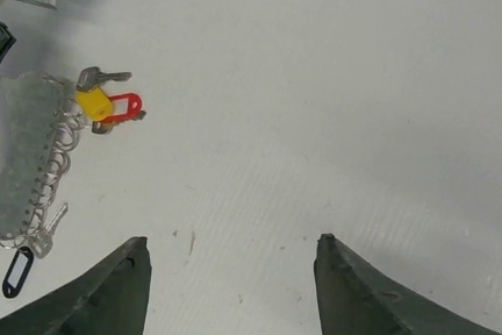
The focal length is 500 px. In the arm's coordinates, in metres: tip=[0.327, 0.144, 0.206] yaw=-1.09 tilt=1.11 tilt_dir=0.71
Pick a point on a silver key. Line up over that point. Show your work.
Silver key: pixel (42, 240)
Going straight down, the gripper lands at: (363, 262)
Error right in the image ≈ -0.277 m
Error up in the image ≈ 0.024 m
Image right, in the arm's axes = (cos(yaw), sin(yaw)) = (cos(-1.09), sin(-1.09)) = (0.462, -0.887)
Image up, in the arm's axes = (-sin(yaw), cos(yaw)) = (0.887, 0.462)
Move = error right · image right + error up · image up = -0.277 · (0.462, -0.887) + 0.024 · (0.887, 0.462) = (-0.107, 0.257) m
New position = tip + move = (0.327, 0.144) + (-0.107, 0.257) = (0.220, 0.401) m
Length of the move = √((-0.107)² + 0.257²) = 0.278 m
Lined up to begin with (within 0.02 m)? 0.278 ≥ 0.02, so no
